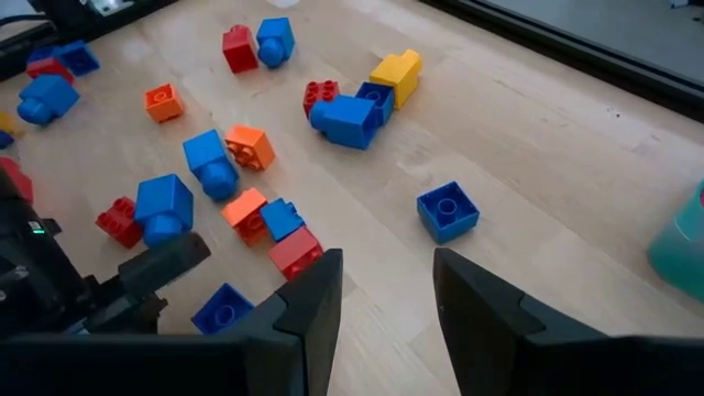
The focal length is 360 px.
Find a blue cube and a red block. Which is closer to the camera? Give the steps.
Blue cube: pixel (448, 212), depth ≈ 24.8 cm
Red block: pixel (238, 44), depth ≈ 39.8 cm
Compare the depths: 24.8 < 39.8
Closer: blue cube
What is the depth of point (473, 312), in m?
0.08
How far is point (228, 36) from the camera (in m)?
0.41
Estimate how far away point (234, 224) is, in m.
0.26
